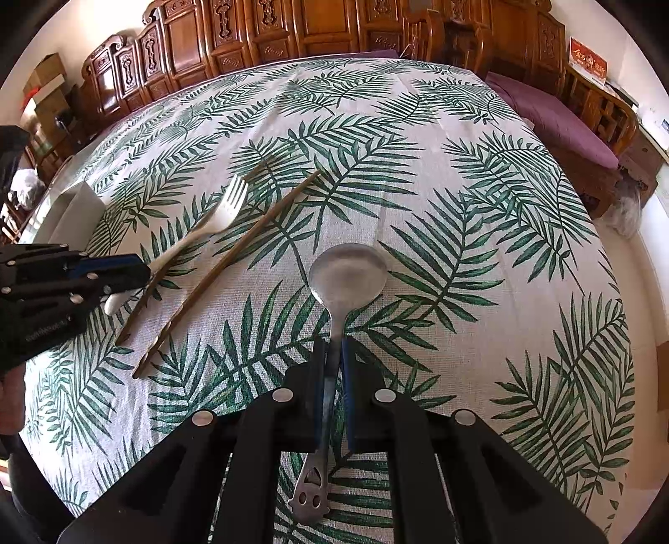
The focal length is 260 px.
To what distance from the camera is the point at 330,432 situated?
0.109 metres

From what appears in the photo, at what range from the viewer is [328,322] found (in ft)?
0.452

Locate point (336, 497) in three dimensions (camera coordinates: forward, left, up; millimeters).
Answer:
(93, -2, -105)

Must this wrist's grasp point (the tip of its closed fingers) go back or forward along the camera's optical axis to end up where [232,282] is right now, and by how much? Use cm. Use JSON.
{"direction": "forward", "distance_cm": 2.6}

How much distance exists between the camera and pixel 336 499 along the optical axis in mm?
93

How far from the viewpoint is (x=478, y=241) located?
0.501 feet

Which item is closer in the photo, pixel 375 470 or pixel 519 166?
pixel 375 470

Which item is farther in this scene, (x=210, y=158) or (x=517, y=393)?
(x=210, y=158)

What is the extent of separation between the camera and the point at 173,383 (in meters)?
0.127

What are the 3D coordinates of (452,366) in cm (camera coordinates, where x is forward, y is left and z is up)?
(12.0, -6.2, -4.4)

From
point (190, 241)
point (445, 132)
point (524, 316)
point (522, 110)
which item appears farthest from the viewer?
point (522, 110)

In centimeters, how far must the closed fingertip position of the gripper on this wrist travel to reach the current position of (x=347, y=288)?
3.6

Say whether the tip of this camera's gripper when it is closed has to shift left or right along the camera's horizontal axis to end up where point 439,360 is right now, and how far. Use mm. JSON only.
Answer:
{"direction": "right", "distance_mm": 54}

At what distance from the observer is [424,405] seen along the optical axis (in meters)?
0.112

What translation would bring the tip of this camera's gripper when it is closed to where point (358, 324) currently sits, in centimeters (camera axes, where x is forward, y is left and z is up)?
(0.7, -1.2, 1.4)

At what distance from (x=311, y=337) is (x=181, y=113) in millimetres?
484

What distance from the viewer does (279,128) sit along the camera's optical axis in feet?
0.799

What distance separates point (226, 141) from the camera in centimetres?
24.5

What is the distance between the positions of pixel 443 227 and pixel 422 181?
0.156ft

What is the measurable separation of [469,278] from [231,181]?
20.5 cm

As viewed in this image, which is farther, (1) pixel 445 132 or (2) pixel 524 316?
(1) pixel 445 132

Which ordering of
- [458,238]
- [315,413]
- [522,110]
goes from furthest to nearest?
[522,110] > [458,238] > [315,413]

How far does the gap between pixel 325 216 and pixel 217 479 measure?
16.0 cm

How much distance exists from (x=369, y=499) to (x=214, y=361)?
0.112 m

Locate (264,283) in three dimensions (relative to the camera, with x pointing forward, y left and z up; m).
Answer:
(0.153, 0.042, -0.001)

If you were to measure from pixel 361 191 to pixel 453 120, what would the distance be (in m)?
0.173

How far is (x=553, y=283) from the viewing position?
0.433ft
